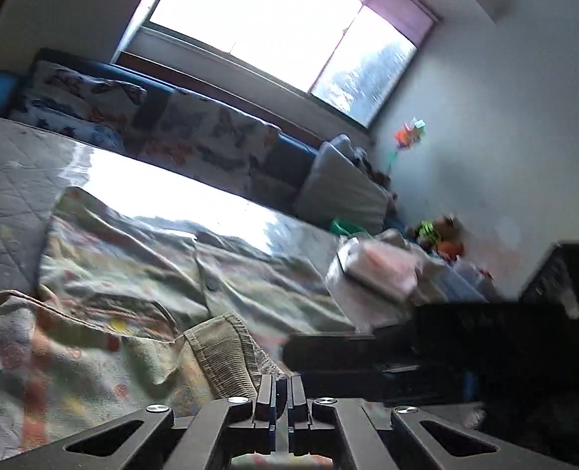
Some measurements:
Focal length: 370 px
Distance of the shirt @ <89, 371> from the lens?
Looks like 6.9 in.
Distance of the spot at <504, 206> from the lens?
Looks like 74.9 in.
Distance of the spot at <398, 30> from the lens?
Looks like 109.7 in.
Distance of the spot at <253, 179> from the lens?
Looks like 78.1 in.
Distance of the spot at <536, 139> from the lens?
Looks like 71.2 in.
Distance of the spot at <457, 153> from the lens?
Looks like 90.9 in.
